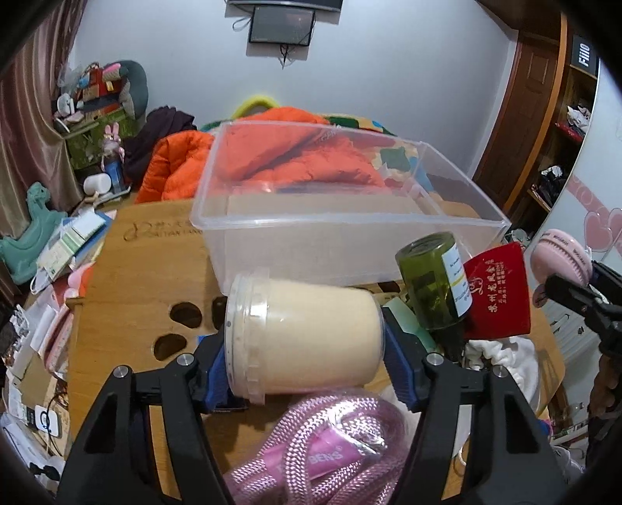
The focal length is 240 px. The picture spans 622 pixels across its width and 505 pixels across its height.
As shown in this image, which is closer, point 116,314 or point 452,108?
point 116,314

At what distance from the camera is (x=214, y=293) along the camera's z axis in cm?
16.2

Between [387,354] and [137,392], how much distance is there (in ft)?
0.324

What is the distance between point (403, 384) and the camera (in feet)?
0.227

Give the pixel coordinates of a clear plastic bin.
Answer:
[350,229]

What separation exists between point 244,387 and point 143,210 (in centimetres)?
22.0

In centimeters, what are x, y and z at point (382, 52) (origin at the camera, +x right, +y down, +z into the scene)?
(51.6, -143.6, 122.7)

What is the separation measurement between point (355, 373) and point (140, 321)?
5.78 inches

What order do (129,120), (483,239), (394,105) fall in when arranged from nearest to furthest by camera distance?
(483,239) → (129,120) → (394,105)

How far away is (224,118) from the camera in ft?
4.777

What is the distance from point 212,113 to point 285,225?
1.754 metres

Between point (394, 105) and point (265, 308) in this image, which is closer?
point (265, 308)

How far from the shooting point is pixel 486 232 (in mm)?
168

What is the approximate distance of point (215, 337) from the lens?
8.4 cm

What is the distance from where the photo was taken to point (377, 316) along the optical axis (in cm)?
9.9

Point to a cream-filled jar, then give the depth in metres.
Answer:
(307, 334), 0.085 metres

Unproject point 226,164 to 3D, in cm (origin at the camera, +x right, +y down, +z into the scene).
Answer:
(-8.6, -8.9, 22.2)

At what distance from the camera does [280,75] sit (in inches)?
51.56

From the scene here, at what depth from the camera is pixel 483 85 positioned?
1354 mm
